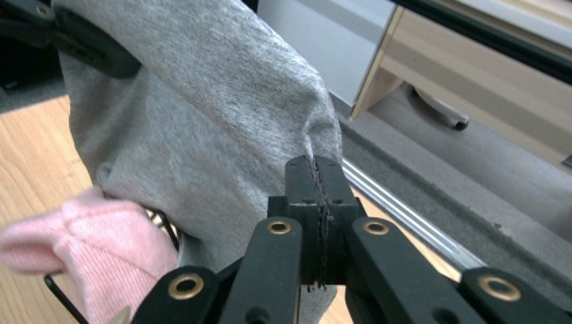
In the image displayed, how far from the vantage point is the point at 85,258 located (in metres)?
0.151

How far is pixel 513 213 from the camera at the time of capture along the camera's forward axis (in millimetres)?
1294

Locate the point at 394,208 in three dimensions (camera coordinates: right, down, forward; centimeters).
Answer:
(45.0, 19.3, 120.4)

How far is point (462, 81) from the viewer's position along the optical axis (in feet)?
3.721

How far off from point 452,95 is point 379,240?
132.7 centimetres

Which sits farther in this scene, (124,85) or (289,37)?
(289,37)

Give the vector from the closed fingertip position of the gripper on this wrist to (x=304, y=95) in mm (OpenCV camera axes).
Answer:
(-1, -34, 7)

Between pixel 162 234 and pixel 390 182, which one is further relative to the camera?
pixel 390 182

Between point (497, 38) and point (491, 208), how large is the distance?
863mm

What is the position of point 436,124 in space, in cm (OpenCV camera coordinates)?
(85.0, -20.7, 164.2)

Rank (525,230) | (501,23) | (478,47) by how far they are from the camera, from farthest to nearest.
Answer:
1. (525,230)
2. (478,47)
3. (501,23)

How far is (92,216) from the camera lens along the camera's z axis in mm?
154

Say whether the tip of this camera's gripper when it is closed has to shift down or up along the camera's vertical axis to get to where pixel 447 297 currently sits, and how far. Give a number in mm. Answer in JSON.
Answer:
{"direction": "down", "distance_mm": 17}

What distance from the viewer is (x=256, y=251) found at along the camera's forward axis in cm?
6.2

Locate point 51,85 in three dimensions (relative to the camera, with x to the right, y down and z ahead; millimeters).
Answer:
(-1074, -350, 1338)

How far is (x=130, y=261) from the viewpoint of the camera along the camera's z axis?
0.159m

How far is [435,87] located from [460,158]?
48.2cm

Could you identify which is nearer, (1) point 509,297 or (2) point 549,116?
(1) point 509,297

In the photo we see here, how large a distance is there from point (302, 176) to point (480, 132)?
1920mm

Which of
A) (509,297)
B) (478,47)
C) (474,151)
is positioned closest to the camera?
(509,297)

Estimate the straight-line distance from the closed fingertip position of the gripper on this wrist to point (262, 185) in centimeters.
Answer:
4.7

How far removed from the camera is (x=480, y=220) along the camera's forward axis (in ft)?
4.075

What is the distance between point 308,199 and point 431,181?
142.7cm

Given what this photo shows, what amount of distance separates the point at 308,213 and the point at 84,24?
0.500 feet

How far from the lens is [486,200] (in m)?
1.319

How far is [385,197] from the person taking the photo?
4.043 feet

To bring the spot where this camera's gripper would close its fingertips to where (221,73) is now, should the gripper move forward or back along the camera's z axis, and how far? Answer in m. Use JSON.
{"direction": "forward", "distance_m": 0.020}
